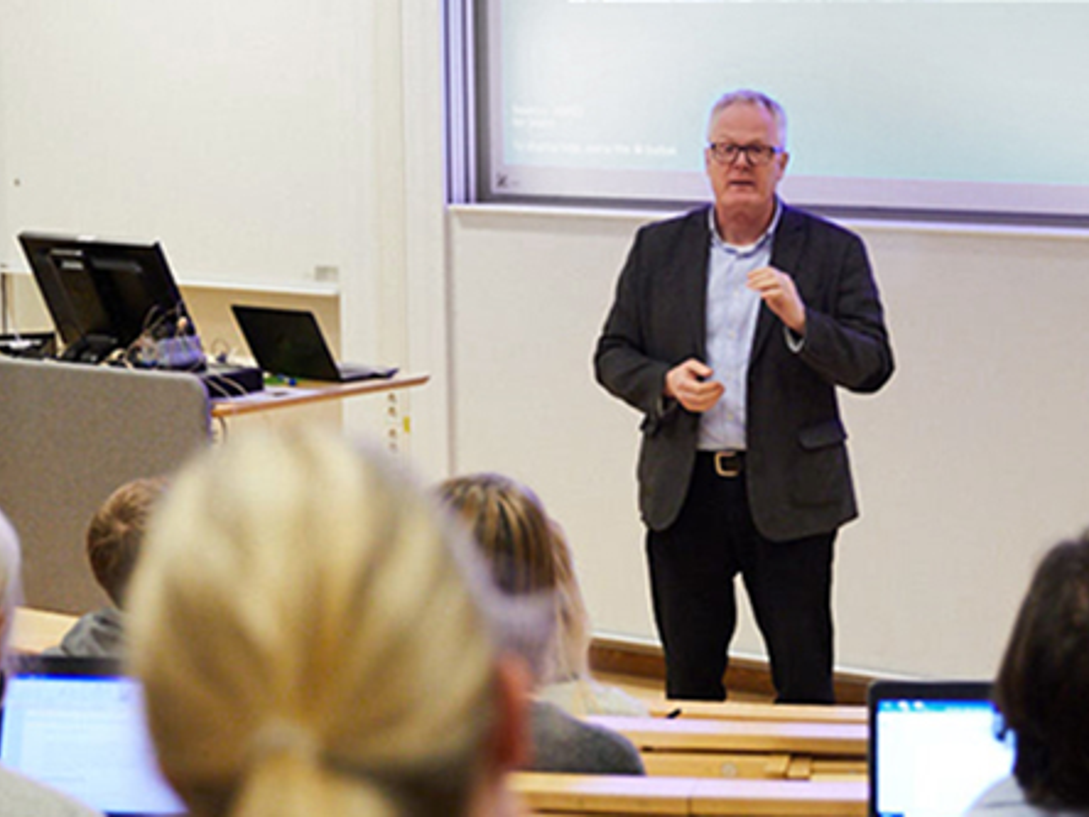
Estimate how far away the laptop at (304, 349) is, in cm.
508.6
